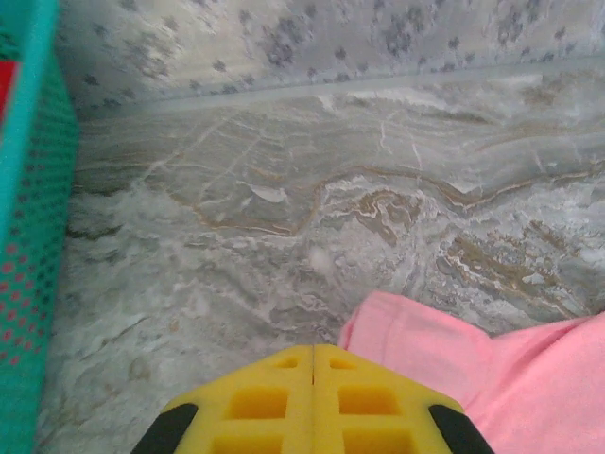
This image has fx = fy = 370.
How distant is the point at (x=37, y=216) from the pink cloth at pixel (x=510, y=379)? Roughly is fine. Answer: ~0.31 m.
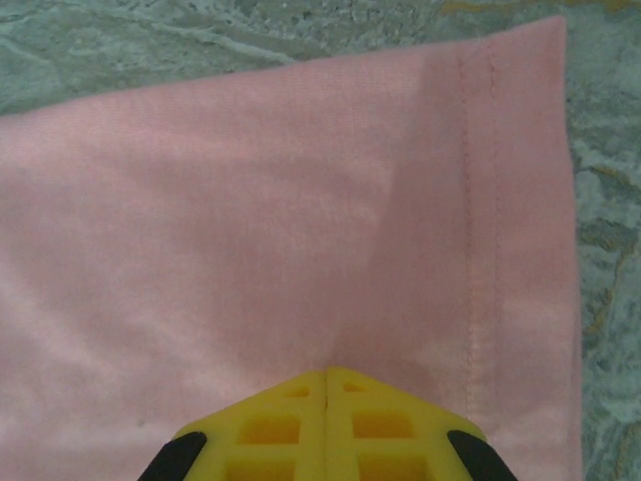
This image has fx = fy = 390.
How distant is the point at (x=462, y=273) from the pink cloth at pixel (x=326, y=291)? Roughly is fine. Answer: ~0.03 m.
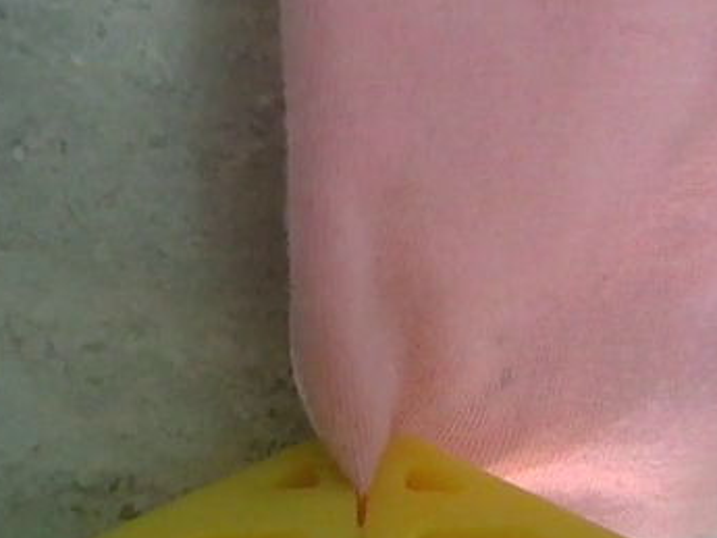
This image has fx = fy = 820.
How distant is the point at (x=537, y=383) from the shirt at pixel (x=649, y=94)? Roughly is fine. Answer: ~0.04 m.
